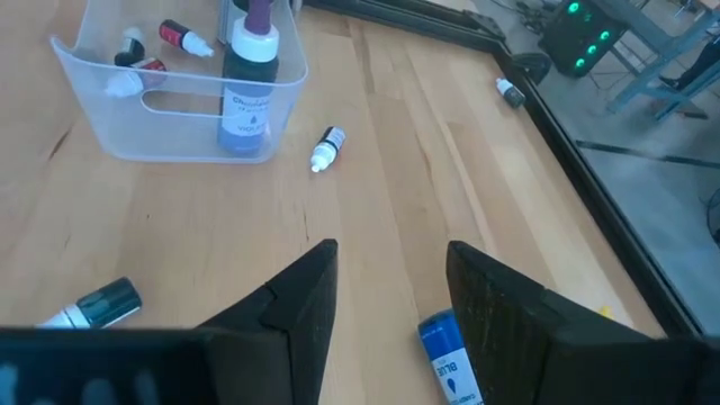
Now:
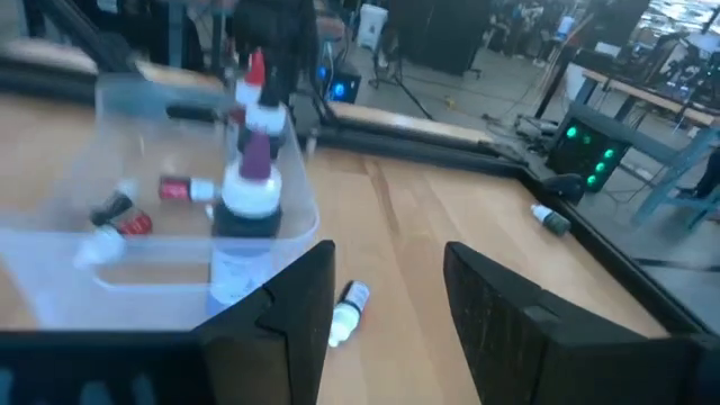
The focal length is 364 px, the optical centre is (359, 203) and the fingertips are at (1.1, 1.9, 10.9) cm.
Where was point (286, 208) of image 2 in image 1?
[281, 59]
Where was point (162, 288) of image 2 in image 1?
[186, 116]
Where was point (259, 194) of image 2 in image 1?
[261, 44]
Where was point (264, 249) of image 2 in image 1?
[265, 91]
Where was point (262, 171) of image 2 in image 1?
[264, 26]
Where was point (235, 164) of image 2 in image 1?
[240, 19]
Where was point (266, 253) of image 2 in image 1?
[266, 95]
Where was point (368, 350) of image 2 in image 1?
[341, 179]
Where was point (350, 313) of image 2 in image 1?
[329, 149]
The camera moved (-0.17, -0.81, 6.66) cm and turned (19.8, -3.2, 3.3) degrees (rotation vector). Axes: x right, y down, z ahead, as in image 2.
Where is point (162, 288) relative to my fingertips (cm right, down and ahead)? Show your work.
Same point in image 1: (186, 116)
Lens distortion: small
Without the rotation = (186, 116) rotated by (-19.8, 3.2, -3.3) degrees = (212, 253)
Shift in x = 212 - 162 = 50 px
Pixels from centre = 212 - 359 = -147 px
Depth = (focal length * move right - pixels from centre * move ahead) / shift = (364 * (-0.17) - (-147) * 6.66) / 50 = (-61.88 - (-979.02)) / 50 = 917.14 / 50 = 18.3 cm
Right of the camera = (x - centre x) * depth / focal length = (162 - 359) * 18.3 / 364 = -9.9 cm
Down from the camera = (y - centre y) * depth / focal length = (288 - 203) * 18.3 / 364 = 4.3 cm
Offset = (right, down, depth) - fingertips = (-9.9, 4.3, 18.3) - (1.1, 1.9, 10.9) = (-11.0, 2.4, 7.4) cm
Between the fingers? no
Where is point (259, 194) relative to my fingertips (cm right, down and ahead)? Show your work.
Same point in image 1: (261, 44)
Lens distortion: small
Without the rotation = (261, 44) rotated by (-19.8, 3.2, -3.3) degrees = (285, 185)
Shift in x = 285 - 259 = 26 px
Pixels from centre = 285 - 359 = -74 px
Depth = (focal length * move right - pixels from centre * move ahead) / shift = (364 * (-0.17) - (-74) * 6.66) / 26 = (-61.88 - (-492.84)) / 26 = 430.96 / 26 = 16.6 cm
Right of the camera = (x - centre x) * depth / focal length = (259 - 359) * 16.6 / 364 = -4.6 cm
Down from the camera = (y - centre y) * depth / focal length = (194 - 203) * 16.6 / 364 = -0.4 cm
Offset = (right, down, depth) - fingertips = (-4.6, -0.4, 16.6) - (1.1, 1.9, 10.9) = (-5.7, -2.3, 5.7) cm
Between the fingers? no
